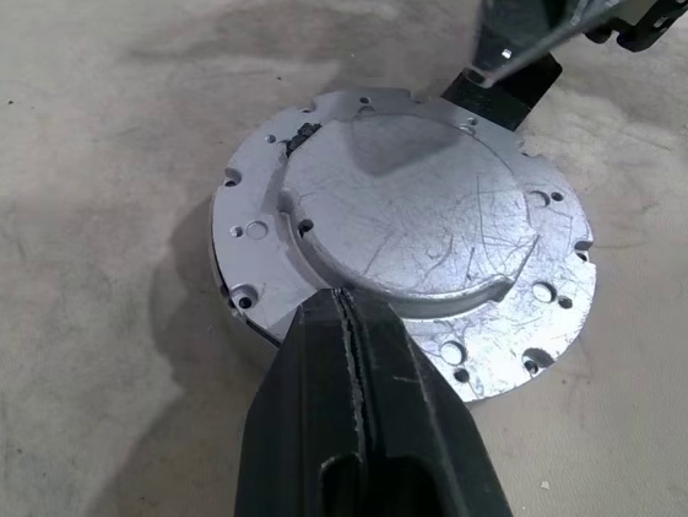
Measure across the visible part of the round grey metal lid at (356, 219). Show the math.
Physical span ≈ 8.9 cm
Edge pixels: (225, 179), (592, 292)
Apparent span = sqrt((592 - 225)^2 + (292 - 179)^2) = 384 px
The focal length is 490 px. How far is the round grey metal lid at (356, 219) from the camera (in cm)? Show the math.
Depth = focal length * physical span / apparent span = 490 * 8.9 / 384 = 11.4 cm
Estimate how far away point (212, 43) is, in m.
0.18
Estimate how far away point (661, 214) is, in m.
0.15
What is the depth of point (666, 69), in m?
0.19
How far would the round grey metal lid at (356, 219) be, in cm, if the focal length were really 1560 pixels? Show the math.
Depth = focal length * physical span / apparent span = 1560 * 8.9 / 384 = 36.2 cm
